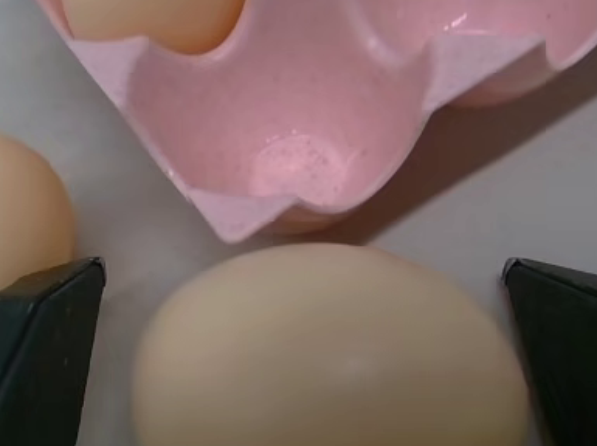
how far away is the surface at [265, 85] from the camera in this shot
Tell me briefly.
=> Somewhere near 4.3 inches.
Compute the depth of the surface at [296, 99] in camera coordinates. Tell me briefly.
=> Close to 4.4 inches.
How far from the smooth tan-orange oval egg near [331, 401] is the surface at [500, 285]? Tell me briefly.
=> Roughly 1.9 inches.
Give me the range from the camera to the surface at [489, 208]. Tell me briefly.
=> Close to 4.5 inches.
Find the depth of the smooth tan-orange oval egg near [331, 401]. Tell me briefly.
=> Looks like 2.7 inches.
I'd like to know which is nearer the camera: the surface at [535, 378] or the surface at [535, 205]. Tell me briefly.
=> The surface at [535, 378] is in front.
How far back from the lens is the surface at [255, 116]? Tell me briefly.
=> Around 4.3 inches.
